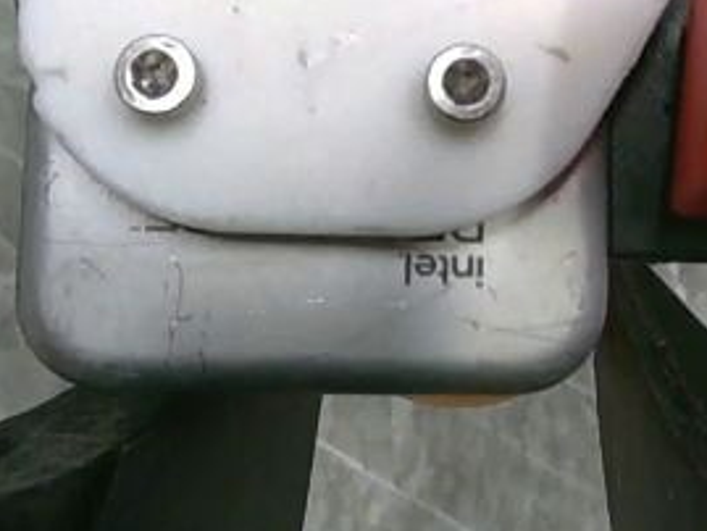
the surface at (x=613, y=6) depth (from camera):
6.8 cm
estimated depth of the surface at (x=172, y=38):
7.0 cm
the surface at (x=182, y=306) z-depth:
7.4 cm
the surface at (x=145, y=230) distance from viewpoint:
7.3 cm
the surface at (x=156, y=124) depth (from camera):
7.0 cm
